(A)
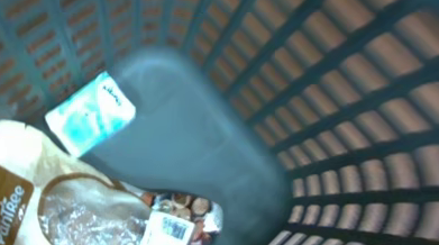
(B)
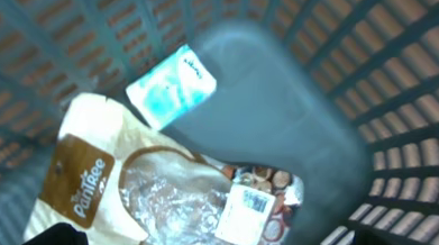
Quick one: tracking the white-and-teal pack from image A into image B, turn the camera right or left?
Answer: Right
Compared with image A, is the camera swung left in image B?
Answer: Yes
